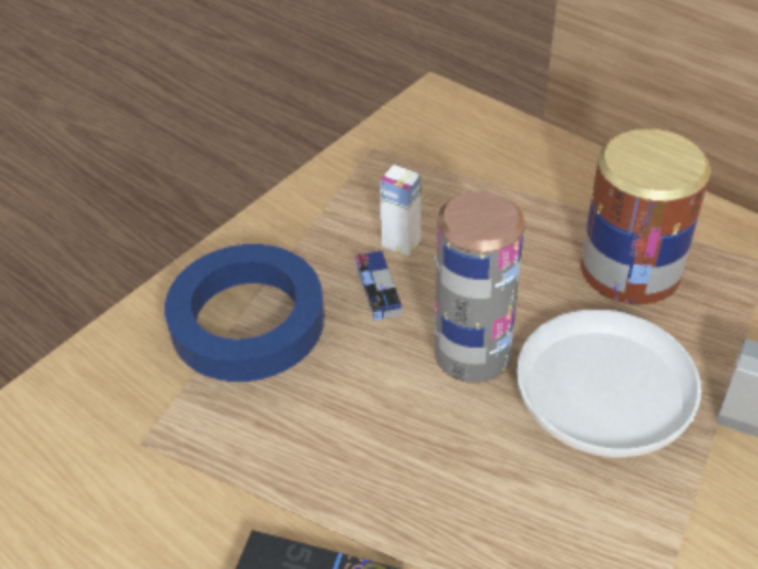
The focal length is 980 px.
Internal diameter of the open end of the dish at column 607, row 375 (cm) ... 11.4 centimeters
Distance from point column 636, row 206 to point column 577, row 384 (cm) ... 12.5 centimeters
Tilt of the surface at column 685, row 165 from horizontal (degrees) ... 0°
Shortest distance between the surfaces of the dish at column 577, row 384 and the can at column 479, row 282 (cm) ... 0.7 centimeters
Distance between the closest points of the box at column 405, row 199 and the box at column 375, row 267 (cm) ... 1.3 centimeters
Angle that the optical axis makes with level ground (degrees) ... 46°
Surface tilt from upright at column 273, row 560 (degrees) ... 90°
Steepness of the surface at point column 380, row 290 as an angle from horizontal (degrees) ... 1°
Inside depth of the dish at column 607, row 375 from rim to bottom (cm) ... 1.5 centimeters
